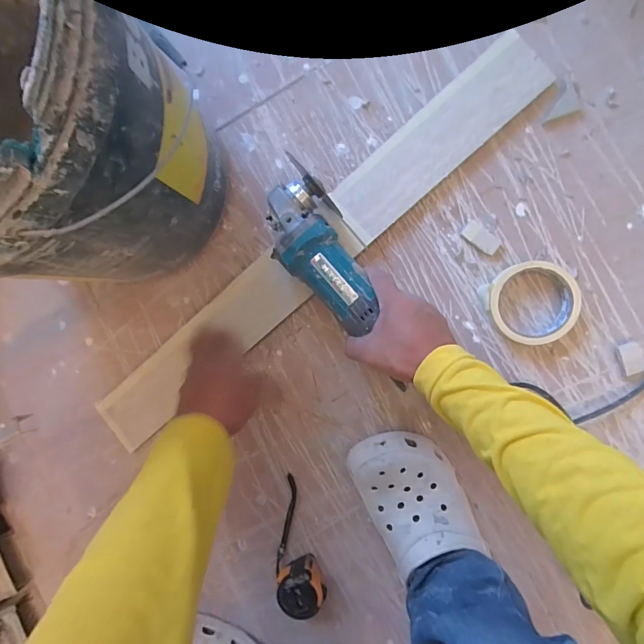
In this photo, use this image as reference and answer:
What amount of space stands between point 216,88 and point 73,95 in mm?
362

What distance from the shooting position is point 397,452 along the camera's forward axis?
0.456 meters

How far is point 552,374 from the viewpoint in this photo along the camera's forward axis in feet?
1.556

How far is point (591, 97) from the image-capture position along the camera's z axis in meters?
0.461

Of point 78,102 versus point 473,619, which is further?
point 473,619

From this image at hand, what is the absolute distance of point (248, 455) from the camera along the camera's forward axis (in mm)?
526

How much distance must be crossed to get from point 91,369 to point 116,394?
2.31 inches

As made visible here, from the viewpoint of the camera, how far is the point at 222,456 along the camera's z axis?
34.9 cm

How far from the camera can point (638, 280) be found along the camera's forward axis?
460mm

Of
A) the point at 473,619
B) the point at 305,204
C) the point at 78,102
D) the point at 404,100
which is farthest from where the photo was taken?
the point at 404,100

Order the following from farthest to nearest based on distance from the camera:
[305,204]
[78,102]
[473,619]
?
1. [305,204]
2. [473,619]
3. [78,102]

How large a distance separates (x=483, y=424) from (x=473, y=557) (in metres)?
0.188

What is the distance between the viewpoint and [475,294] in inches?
19.02

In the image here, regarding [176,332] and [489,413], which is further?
[176,332]

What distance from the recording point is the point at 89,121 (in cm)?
23.7

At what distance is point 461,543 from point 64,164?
491mm

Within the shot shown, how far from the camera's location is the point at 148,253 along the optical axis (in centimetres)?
41.3

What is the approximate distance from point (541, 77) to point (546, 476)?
17.63 inches

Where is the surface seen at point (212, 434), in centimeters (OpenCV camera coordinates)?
(-9.9, 10.1, 35.3)

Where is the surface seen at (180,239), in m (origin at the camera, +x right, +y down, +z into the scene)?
(-0.159, -0.093, 0.441)

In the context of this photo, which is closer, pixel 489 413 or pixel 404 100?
pixel 489 413

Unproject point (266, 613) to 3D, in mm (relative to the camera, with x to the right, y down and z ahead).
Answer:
(-76, 398, 536)

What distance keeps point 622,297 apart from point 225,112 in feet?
1.803
